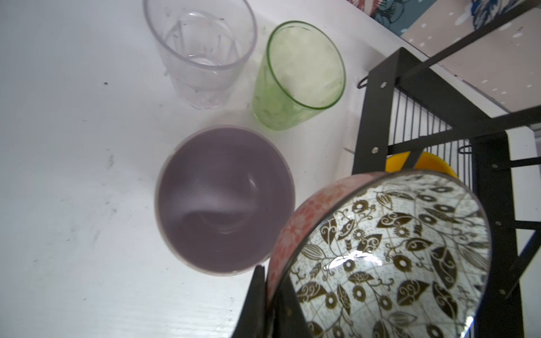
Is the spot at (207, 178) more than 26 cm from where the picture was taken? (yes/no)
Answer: No.
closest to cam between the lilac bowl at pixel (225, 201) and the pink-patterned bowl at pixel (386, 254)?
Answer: pink-patterned bowl
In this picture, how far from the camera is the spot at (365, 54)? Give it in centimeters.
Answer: 34.7
